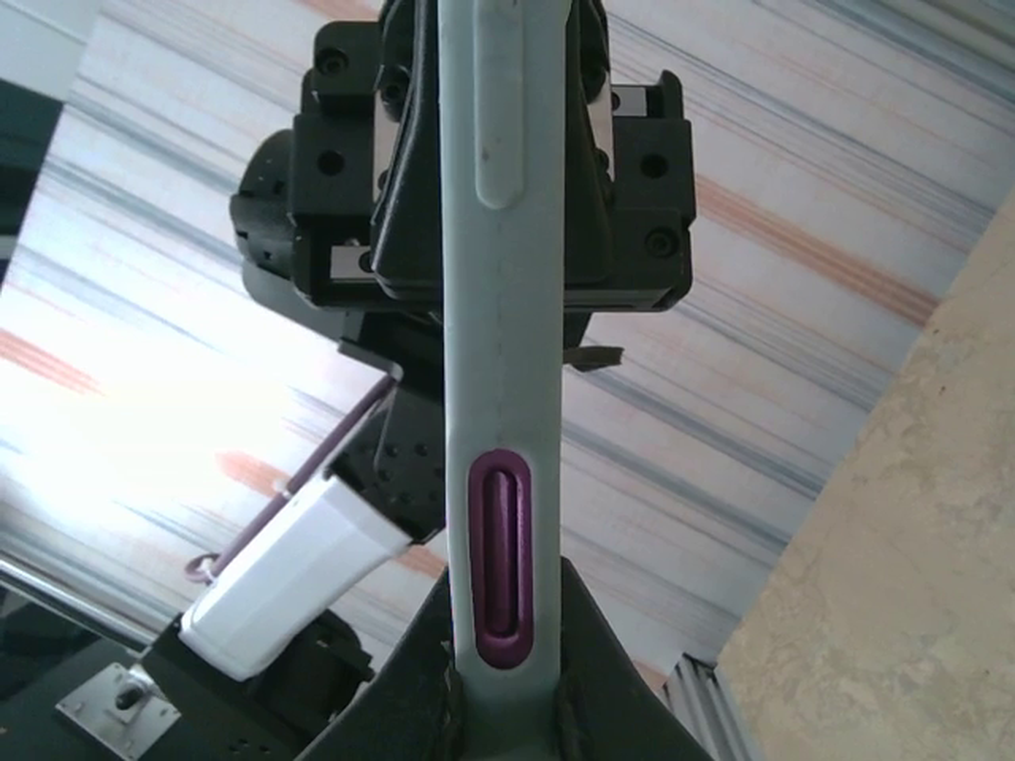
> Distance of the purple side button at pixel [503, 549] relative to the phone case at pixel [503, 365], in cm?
Somewhere around 2.1 cm.
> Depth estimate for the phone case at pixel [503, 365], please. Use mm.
About 67 mm.
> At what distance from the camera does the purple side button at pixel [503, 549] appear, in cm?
About 7.0 cm from the camera.
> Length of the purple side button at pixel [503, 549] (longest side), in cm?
I'd guess 2.5 cm.
